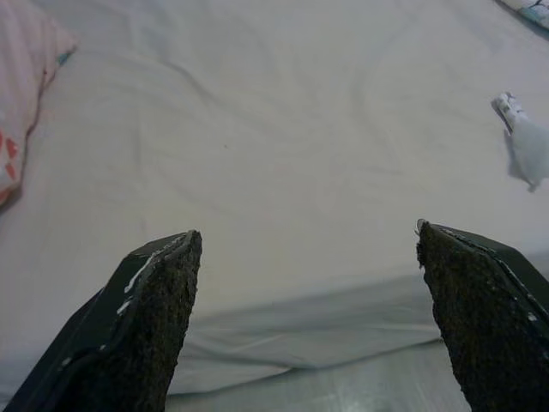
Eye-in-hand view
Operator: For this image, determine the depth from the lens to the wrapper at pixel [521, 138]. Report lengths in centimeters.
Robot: 46.4
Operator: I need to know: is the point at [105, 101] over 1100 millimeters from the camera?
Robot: No
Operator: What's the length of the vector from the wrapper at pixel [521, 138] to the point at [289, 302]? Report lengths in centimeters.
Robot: 38.6
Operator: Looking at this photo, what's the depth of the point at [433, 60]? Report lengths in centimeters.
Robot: 58.2
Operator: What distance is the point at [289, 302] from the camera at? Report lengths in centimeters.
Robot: 36.3
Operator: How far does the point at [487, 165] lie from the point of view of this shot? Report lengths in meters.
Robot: 0.452
